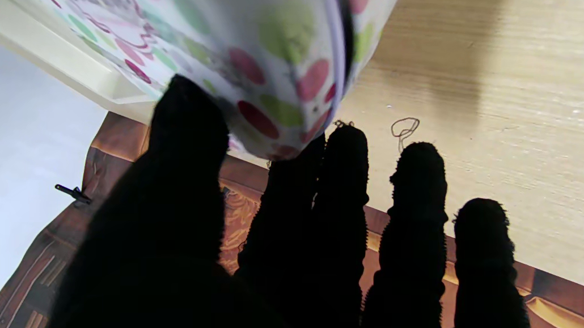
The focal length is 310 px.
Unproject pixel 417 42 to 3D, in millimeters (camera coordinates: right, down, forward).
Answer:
(61, -60, 153)

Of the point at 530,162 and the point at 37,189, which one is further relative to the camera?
the point at 37,189

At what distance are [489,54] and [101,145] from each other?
102.3 centimetres

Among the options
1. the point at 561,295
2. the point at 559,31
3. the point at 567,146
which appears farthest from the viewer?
the point at 561,295

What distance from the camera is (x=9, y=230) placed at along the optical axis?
88.8 centimetres

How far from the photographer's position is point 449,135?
211mm

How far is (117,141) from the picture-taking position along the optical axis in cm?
90.6

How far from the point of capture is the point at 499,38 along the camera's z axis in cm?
13.1

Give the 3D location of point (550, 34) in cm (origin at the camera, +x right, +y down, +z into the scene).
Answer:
(10.0, -5.0, 12.0)

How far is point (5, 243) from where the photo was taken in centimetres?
89.0

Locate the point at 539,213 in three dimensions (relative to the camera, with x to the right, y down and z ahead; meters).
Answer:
(0.204, 0.041, 0.253)

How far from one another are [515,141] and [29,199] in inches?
46.19

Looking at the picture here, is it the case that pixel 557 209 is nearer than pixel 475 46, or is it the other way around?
pixel 475 46

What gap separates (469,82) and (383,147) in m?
0.116

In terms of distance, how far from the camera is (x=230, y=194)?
841 mm

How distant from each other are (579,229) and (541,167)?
102mm

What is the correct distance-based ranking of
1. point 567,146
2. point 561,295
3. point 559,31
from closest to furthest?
point 559,31, point 567,146, point 561,295

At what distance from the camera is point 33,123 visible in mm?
889

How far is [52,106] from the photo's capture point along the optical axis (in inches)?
35.98

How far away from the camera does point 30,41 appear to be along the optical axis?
0.409 meters

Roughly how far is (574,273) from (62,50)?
0.701 m

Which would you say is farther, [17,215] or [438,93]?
[17,215]

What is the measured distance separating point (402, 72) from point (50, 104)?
107.3 cm
